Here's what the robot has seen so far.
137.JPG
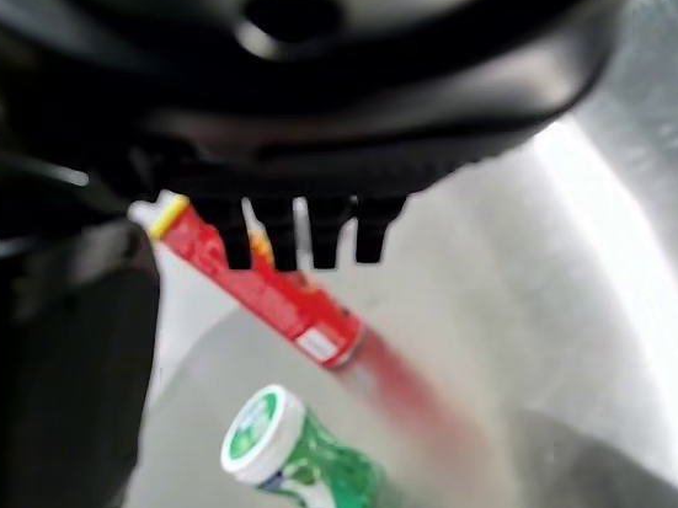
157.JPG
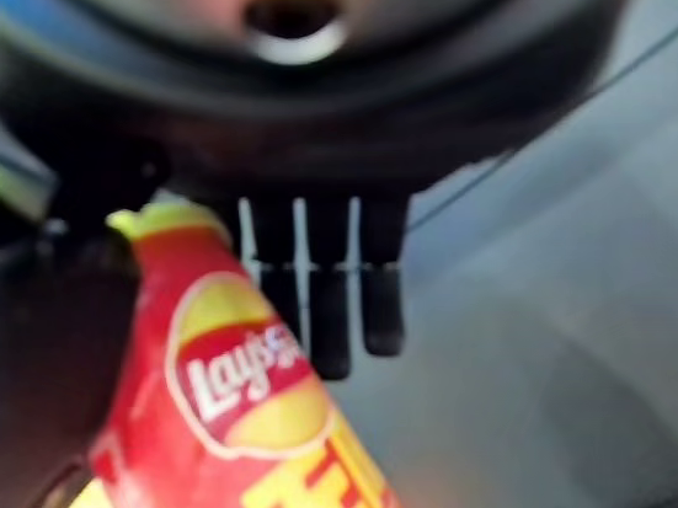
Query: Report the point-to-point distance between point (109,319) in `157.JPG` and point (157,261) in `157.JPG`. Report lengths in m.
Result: 0.016 m
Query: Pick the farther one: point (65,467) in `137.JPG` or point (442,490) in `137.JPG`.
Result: point (442,490) in `137.JPG`
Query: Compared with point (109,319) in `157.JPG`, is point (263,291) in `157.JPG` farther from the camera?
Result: yes
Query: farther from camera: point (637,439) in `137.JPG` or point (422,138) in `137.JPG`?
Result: point (637,439) in `137.JPG`
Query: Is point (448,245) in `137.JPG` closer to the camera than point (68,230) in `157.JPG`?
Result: no
